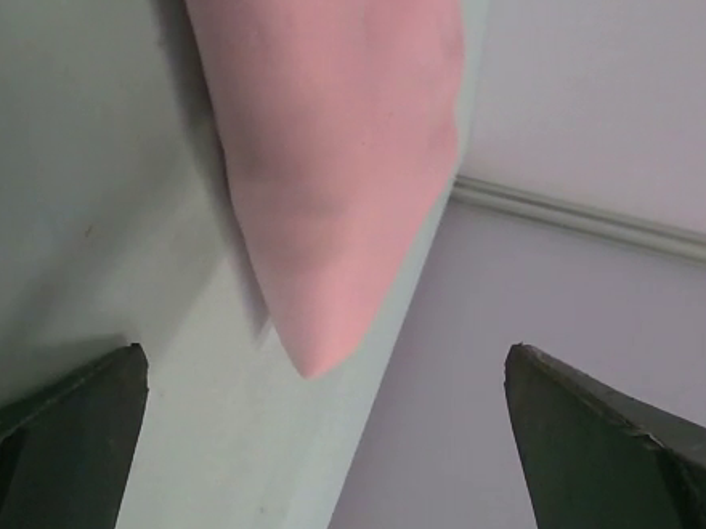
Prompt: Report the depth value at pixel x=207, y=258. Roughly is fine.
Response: Its depth is about 181mm.

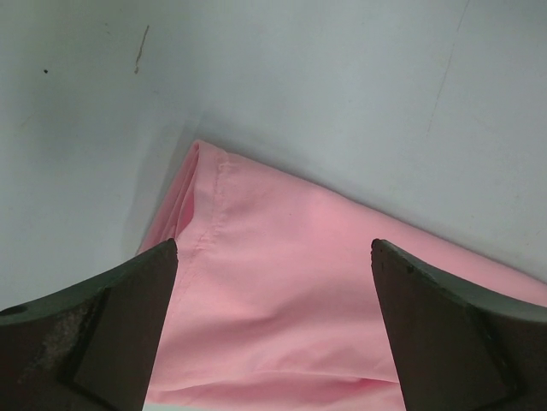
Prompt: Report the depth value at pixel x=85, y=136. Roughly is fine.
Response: Its depth is about 184mm.

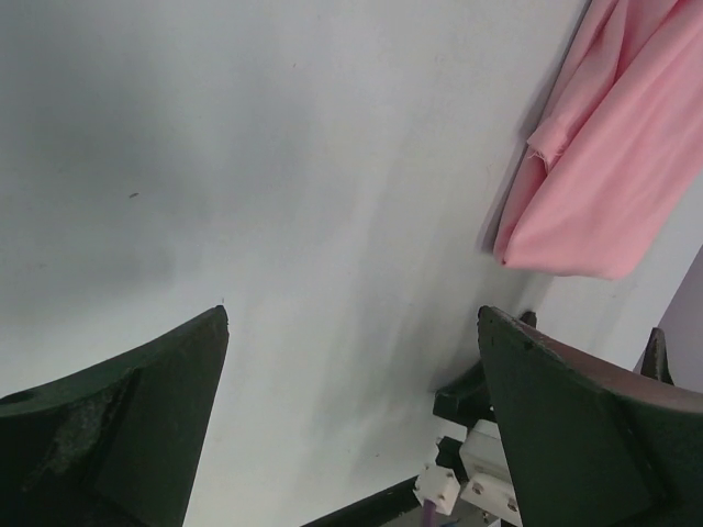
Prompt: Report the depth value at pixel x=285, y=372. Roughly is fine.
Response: Its depth is about 216mm.

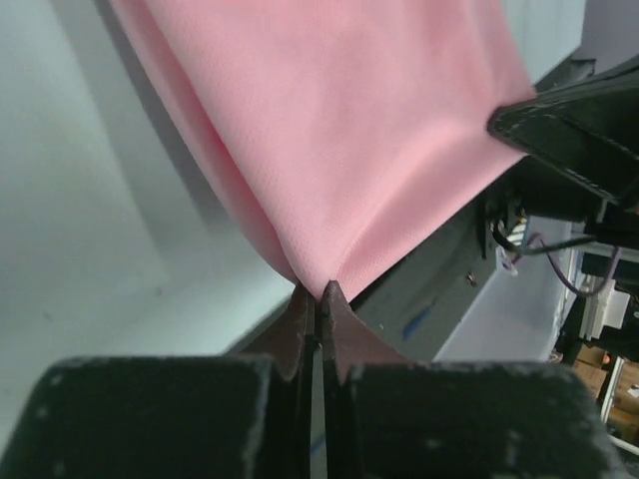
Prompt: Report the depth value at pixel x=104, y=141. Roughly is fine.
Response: Its depth is about 117mm.

